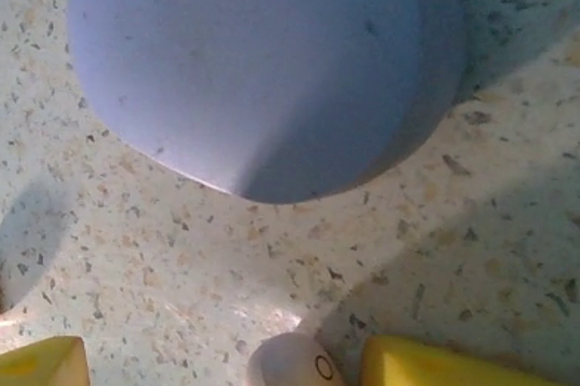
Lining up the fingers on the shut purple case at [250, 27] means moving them 0.3 cm right and 5.5 cm up.
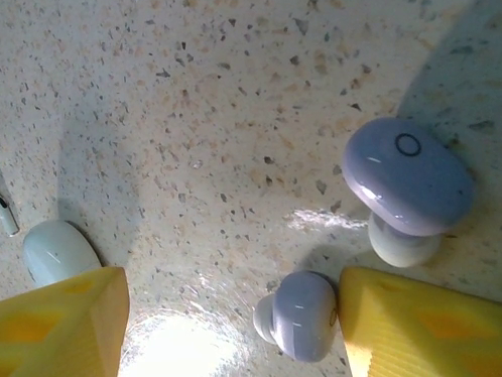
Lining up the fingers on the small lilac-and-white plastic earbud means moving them 1.5 cm right and 0.2 cm down.
